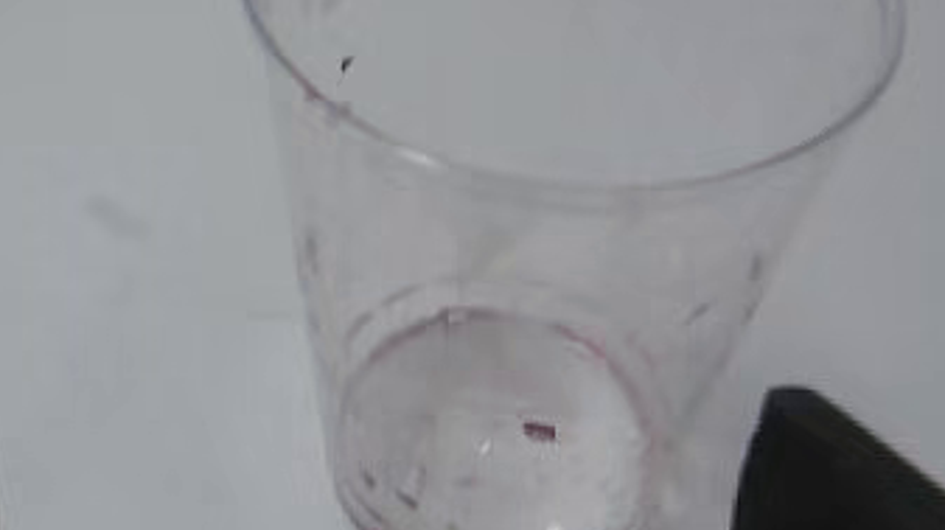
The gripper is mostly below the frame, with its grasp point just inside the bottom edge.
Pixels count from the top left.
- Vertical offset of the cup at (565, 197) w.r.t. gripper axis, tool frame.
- up 22 mm
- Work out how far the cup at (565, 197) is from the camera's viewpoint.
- about 131 mm
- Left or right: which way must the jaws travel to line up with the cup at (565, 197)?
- right
